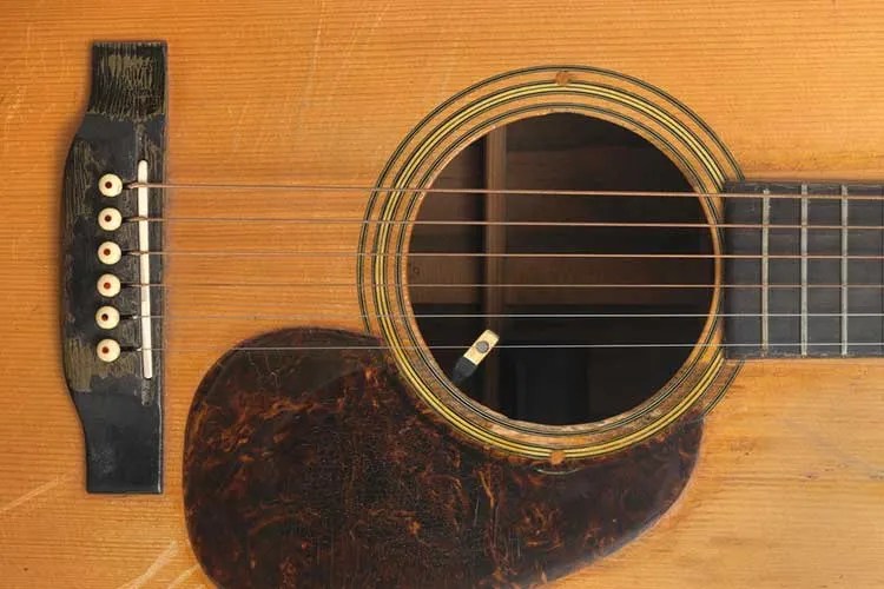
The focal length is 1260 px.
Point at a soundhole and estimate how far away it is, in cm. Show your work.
Pixel: (561, 292)
Opposite edges: (502, 127), (620, 412)
Apparent size = √((620 - 502)² + (412 - 127)²) = 308 px
Physical size ≈ 11.8 cm
Distance = focal length × physical size / apparent size = 1260 × 11.8 / 308 = 48.3 cm
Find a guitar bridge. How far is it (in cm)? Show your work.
Pixel: (118, 269)
Opposite edges: (114, 491), (118, 46)
Apparent size = √((118 - 114)² + (491 - 46)²) = 445 px
Physical size ≈ 13.7 cm
Distance = focal length × physical size / apparent size = 1260 × 13.7 / 445 = 38.8 cm
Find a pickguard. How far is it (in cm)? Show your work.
Pixel: (389, 481)
Opposite edges: (187, 449), (658, 516)
Apparent size = √((658 - 187)² + (516 - 449)²) = 476 px
Physical size ≈ 14.8 cm
Distance = focal length × physical size / apparent size = 1260 × 14.8 / 476 = 39.2 cm
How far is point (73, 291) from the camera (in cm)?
38.9
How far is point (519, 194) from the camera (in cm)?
49.0
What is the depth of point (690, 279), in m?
0.479
